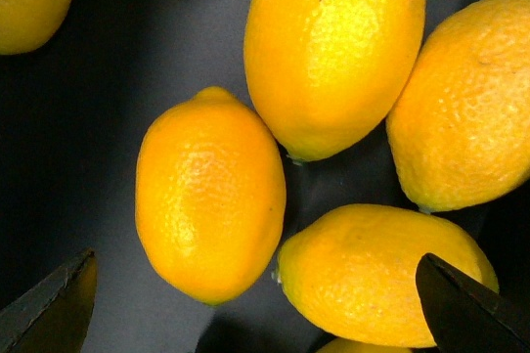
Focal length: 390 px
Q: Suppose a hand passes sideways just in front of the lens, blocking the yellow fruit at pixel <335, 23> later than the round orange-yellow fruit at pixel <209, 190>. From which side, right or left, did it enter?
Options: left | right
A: left
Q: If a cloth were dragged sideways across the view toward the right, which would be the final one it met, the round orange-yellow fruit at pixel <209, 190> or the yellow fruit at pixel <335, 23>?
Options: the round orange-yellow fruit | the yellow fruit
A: the yellow fruit
